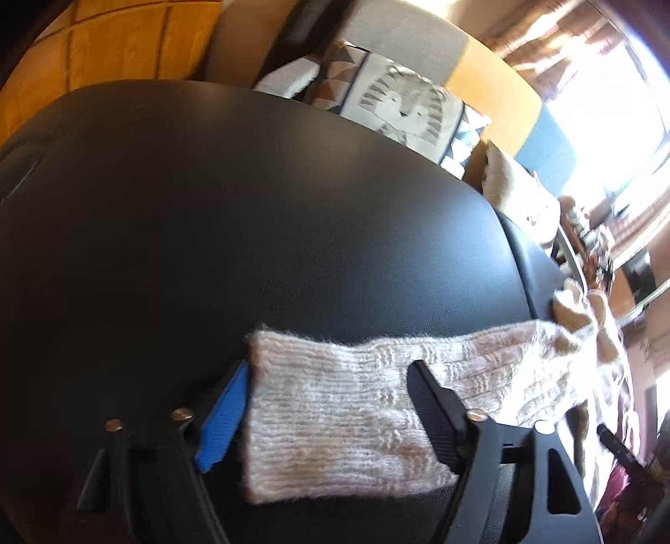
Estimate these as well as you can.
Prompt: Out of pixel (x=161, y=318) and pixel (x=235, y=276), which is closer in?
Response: Pixel (x=161, y=318).

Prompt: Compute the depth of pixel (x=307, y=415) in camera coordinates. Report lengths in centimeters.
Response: 10.6 cm.

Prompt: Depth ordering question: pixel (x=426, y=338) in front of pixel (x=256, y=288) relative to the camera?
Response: No.

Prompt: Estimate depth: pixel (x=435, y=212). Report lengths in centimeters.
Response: 25.0 cm.

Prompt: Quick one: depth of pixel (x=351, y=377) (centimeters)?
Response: 12.2 cm.

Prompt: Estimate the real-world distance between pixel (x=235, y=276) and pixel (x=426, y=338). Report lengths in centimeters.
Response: 12.3 cm.

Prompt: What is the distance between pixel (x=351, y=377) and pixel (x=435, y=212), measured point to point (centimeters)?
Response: 20.8 cm.

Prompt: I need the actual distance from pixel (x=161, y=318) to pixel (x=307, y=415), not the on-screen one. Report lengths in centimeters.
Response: 8.4 cm.

